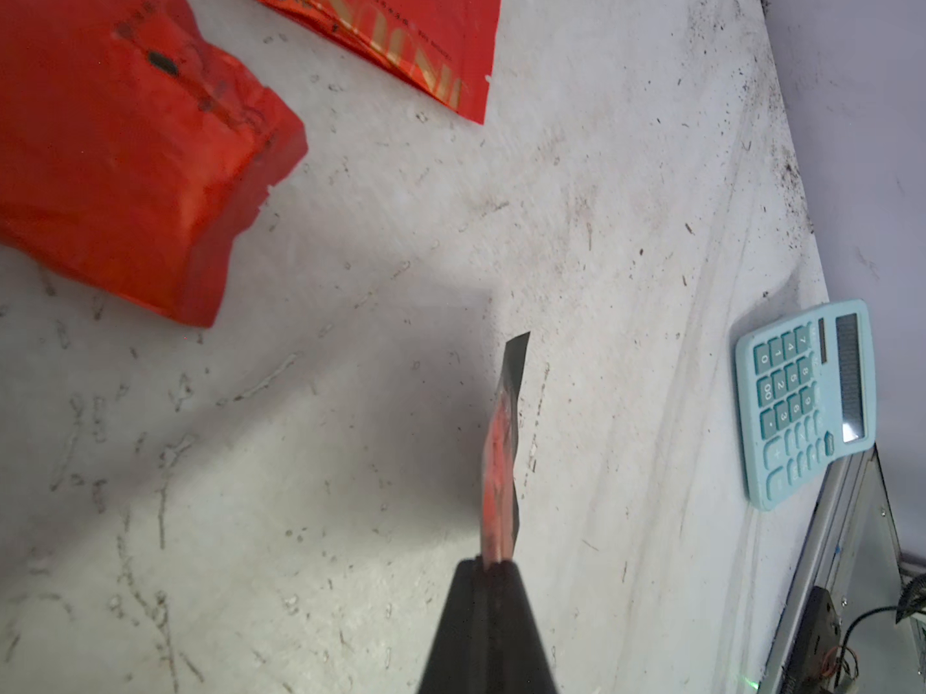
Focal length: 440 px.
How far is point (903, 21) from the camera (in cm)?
30.6
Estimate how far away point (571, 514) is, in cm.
20.1
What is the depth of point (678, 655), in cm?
25.9
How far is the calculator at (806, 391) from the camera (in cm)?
32.8
